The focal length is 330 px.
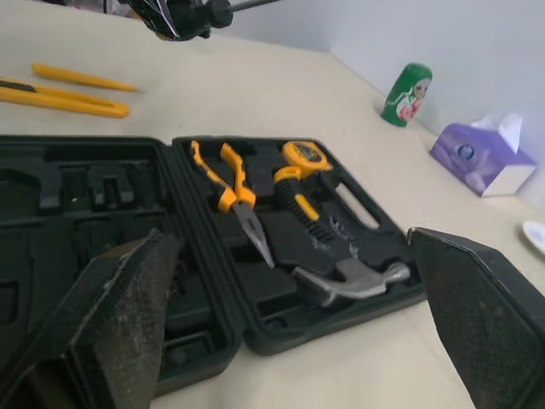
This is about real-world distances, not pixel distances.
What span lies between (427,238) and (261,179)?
244 mm

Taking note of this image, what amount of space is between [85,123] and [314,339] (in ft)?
1.06

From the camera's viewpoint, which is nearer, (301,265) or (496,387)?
(496,387)

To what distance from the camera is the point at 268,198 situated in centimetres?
31.7

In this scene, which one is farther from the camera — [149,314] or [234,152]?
[234,152]

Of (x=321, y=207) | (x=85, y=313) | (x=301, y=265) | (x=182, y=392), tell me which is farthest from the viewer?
(x=321, y=207)

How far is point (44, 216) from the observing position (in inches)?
9.53

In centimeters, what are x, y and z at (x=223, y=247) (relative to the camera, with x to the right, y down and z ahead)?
(-3.6, 3.1, 24.4)

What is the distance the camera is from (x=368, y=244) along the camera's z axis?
0.975ft

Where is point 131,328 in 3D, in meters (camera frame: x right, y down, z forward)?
(-0.028, 0.024, 0.065)

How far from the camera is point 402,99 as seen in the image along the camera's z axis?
1.975 feet

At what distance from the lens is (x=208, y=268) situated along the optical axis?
0.745 ft

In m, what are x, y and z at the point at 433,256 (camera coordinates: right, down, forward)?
(0.042, 0.013, 0.087)

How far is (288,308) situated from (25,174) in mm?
223

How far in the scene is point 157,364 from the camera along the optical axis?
79 mm

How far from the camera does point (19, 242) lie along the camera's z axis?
22.3cm

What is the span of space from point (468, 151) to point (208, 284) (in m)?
0.47

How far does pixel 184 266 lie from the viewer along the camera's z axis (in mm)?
235

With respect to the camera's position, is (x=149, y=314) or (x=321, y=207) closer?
(x=149, y=314)

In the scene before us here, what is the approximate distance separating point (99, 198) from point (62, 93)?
19.4 cm

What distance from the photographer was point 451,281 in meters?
0.08

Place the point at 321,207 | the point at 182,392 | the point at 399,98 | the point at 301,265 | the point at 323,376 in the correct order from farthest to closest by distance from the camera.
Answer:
the point at 399,98, the point at 321,207, the point at 301,265, the point at 323,376, the point at 182,392

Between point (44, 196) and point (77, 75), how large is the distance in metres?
0.24
